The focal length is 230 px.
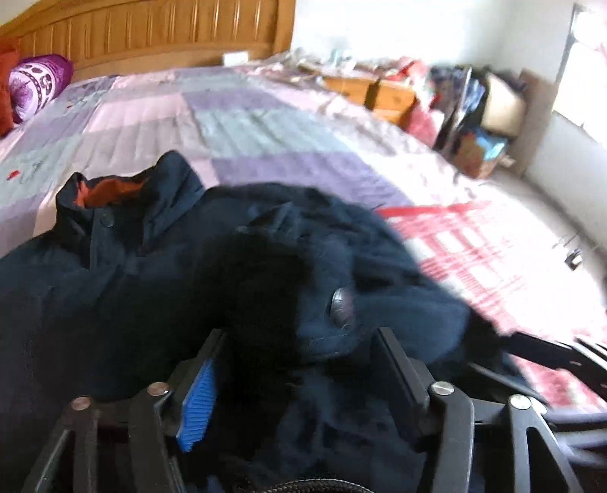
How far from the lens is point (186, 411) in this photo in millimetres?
61

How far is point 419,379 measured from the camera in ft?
0.241

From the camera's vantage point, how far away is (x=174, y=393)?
0.213 ft

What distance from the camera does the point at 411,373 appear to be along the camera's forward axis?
77 millimetres
